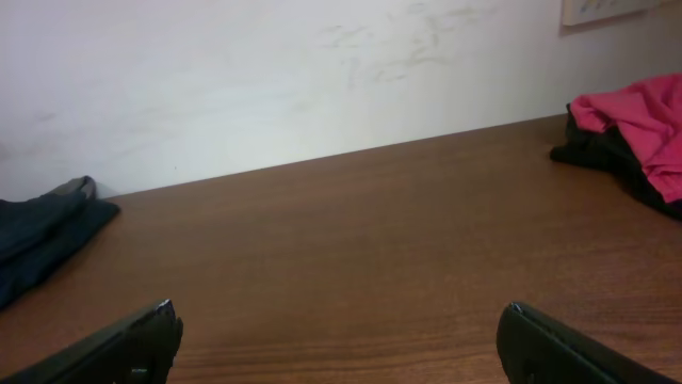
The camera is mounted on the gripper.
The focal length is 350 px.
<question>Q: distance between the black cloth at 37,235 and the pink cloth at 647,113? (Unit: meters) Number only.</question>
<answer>0.816</answer>
